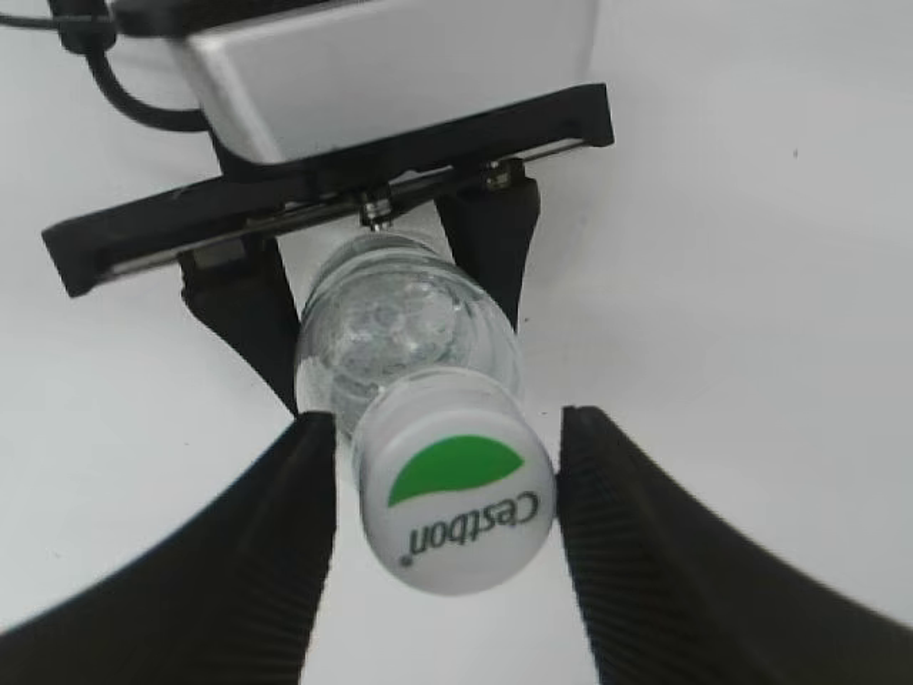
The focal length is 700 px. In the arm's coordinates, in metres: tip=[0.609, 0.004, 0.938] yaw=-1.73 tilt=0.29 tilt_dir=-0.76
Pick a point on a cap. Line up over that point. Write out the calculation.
Cap: pixel (452, 487)
Going straight down, the gripper lands at: (453, 462)
Error right in the picture ≈ -0.002 m
Error up in the picture ≈ 0.003 m
Picture right, in the arm's axes = (cos(yaw), sin(yaw)) = (cos(-1.73), sin(-1.73)) = (-0.159, -0.987)
Picture up, in the arm's axes = (-sin(yaw), cos(yaw)) = (0.987, -0.159)
Move = error right · picture right + error up · picture up = -0.002 · (-0.159, -0.987) + 0.003 · (0.987, -0.159) = (0.003, 0.001) m
New position = tip + move = (0.609, 0.004) + (0.003, 0.001) = (0.612, 0.005) m
Distance to move = √(0.003² + 0.001²) = 0.003 m
Lined up already (within 0.02 m)? 0.003 < 0.02, so yes
